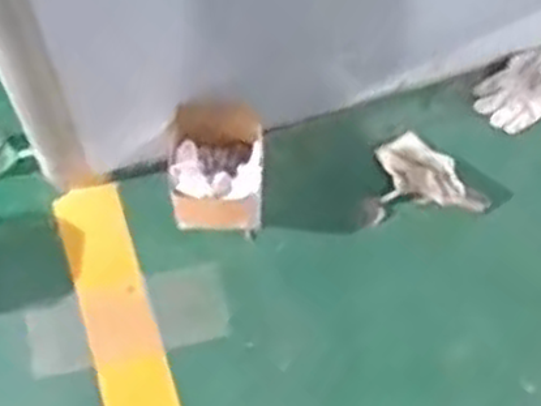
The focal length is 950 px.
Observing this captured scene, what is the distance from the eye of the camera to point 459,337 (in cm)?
135.3

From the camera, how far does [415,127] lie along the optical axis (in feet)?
5.127

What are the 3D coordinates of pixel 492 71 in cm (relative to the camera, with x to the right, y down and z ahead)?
(37.3, -22.0, 161.5)

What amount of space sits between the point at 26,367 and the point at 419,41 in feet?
2.527

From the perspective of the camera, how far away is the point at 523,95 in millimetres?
1592

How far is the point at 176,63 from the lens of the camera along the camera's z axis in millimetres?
1415

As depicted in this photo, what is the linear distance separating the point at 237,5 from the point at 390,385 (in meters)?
0.578

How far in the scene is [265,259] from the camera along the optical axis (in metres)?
1.446

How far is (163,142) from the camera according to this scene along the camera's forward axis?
4.810ft

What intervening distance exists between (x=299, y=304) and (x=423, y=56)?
0.447 metres

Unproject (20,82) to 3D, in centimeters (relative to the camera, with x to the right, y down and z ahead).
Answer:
(-33.0, -15.7, 128.0)

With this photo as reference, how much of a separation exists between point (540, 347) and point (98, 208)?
2.317ft

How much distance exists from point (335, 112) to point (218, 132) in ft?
0.689

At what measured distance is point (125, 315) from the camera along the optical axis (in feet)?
4.704

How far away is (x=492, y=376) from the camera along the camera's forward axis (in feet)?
4.373

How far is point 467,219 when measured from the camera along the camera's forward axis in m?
1.503

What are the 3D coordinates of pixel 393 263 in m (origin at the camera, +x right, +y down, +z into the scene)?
(0.184, 0.090, 1.425)

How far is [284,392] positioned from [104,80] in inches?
20.59
